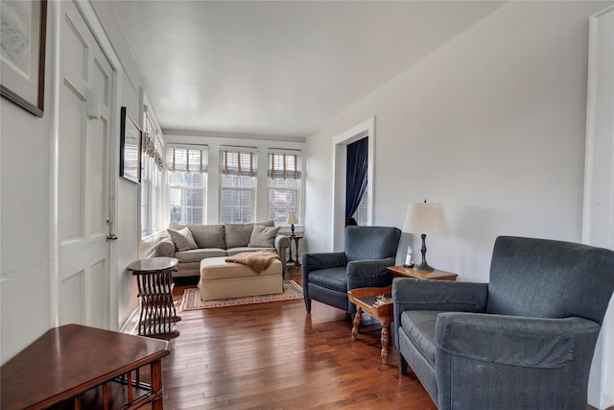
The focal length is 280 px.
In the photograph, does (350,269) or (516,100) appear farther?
(350,269)

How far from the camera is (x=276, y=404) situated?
5.53ft

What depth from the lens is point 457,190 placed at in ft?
8.21

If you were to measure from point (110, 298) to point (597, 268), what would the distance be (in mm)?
2984

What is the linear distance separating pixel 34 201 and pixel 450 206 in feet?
9.08

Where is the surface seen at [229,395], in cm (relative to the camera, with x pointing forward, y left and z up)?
(177, 48, -118)

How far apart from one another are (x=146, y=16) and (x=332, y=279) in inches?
109

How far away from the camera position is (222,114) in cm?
467

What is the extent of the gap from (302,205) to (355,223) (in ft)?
5.14

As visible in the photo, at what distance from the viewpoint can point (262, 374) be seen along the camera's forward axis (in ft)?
6.52

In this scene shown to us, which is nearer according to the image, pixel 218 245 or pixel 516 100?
pixel 516 100

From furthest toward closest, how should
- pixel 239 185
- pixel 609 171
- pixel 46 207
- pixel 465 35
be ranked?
pixel 239 185
pixel 465 35
pixel 609 171
pixel 46 207

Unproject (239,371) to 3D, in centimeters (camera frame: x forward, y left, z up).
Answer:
(203, 48, -119)

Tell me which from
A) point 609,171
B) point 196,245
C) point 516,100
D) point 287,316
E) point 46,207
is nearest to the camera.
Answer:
point 46,207

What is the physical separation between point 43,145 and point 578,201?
107 inches

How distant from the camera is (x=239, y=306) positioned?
3.37 m

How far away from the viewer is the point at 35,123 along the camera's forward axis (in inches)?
42.3

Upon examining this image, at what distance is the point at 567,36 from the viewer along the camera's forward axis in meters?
1.74

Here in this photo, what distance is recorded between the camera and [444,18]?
2.22 metres

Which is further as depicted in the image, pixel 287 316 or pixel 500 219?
pixel 287 316

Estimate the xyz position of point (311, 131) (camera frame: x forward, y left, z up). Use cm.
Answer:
(570, -9, 148)

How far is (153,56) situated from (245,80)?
944 mm

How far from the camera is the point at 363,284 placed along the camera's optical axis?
2.71 metres
